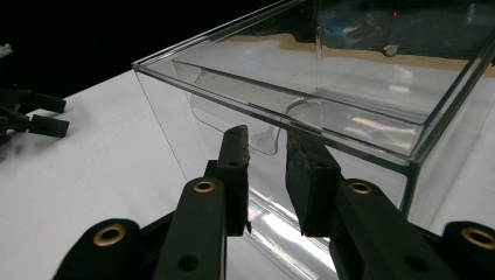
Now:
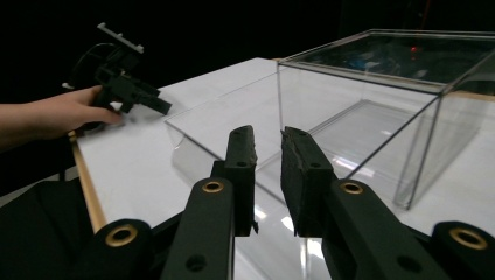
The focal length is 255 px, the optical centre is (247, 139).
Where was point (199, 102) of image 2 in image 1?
[113, 111]
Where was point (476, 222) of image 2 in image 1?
out of view
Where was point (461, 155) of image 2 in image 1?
[457, 182]
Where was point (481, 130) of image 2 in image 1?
[483, 128]
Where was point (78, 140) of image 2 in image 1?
out of view
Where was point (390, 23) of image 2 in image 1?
out of view
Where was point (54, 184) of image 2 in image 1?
out of view
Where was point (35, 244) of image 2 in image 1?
out of view
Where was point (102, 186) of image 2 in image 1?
out of view
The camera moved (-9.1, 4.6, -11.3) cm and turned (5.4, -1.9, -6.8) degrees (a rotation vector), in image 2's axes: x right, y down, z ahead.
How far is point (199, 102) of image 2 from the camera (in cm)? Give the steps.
In image 1: (113, 111)
Lens distortion: small
Corrected for the turn = (113, 111) rotated by (-5.4, 1.9, 6.8) degrees = (127, 121)
Parallax in x = 127 − 199 = -72 px
Pixels from centre = 127 − 247 = -120 px
Depth = (focal length × move right − pixels from centre × move ahead) / parallax = (255 × (-9.1) − (-120) × (-11.3)) / (-72) = (-2320.5 − 1356) / (-72) = -3676.5 / (-72) = 51.1 cm
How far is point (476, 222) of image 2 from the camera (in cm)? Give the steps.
In image 1: out of view, so can't triangulate
Depth ≈ 20.8 cm
